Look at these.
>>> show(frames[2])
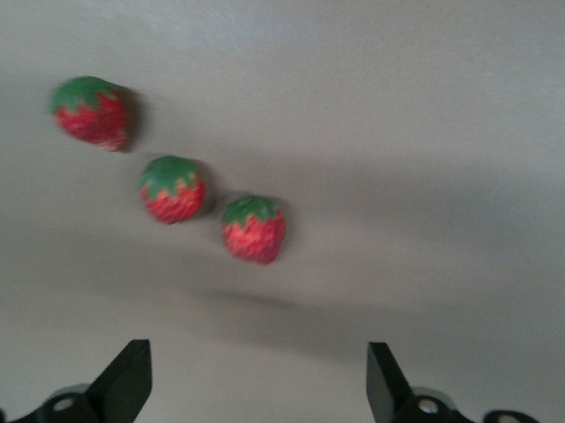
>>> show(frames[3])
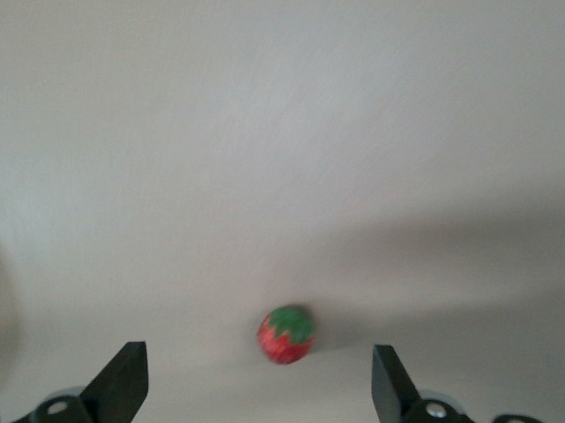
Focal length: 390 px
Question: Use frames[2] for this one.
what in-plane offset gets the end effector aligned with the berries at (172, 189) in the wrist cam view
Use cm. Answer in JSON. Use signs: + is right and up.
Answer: {"right_cm": -4.3, "up_cm": 6.8}

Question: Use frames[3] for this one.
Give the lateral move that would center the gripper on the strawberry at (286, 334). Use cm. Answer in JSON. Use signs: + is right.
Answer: {"right_cm": 1.0}

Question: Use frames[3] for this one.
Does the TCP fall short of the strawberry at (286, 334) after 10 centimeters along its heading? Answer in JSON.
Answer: {"value": false}

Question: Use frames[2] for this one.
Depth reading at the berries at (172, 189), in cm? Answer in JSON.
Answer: {"value_cm": 18.0}

